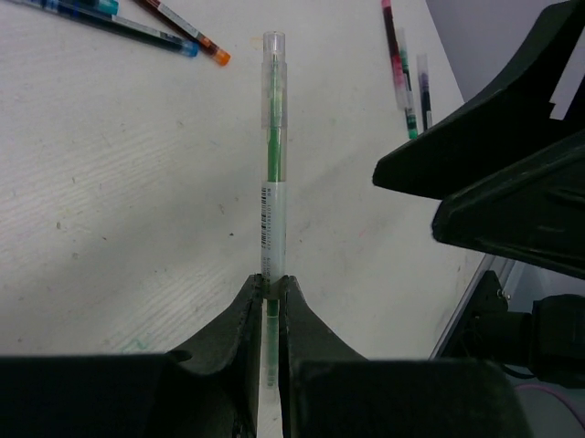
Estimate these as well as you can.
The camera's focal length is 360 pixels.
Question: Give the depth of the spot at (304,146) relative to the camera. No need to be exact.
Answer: 13 in.

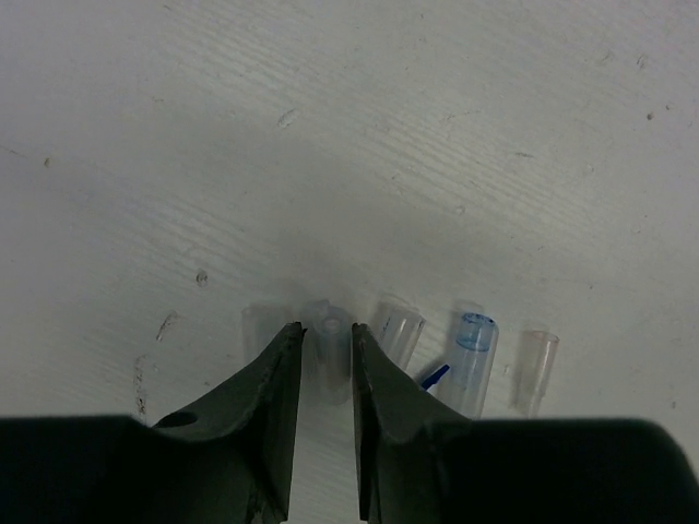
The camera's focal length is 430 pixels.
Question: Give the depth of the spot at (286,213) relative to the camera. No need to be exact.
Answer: 6 in.

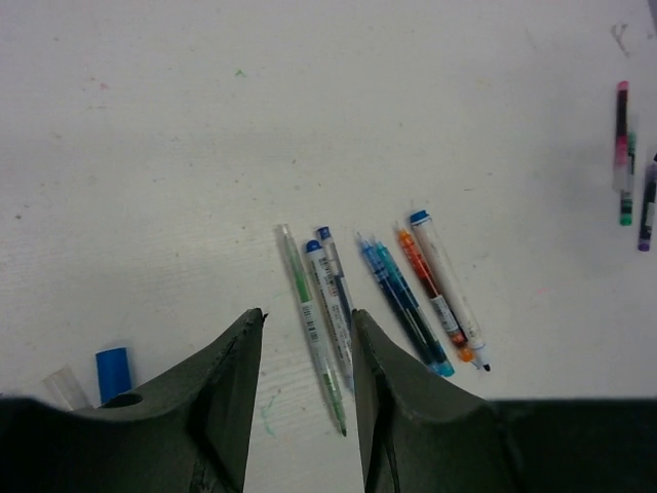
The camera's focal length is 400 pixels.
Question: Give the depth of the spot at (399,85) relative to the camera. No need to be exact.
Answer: 13 in.

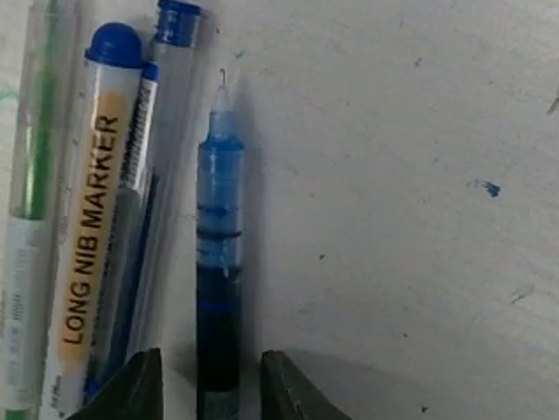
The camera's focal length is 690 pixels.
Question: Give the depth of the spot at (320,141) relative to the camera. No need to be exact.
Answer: 5 in.

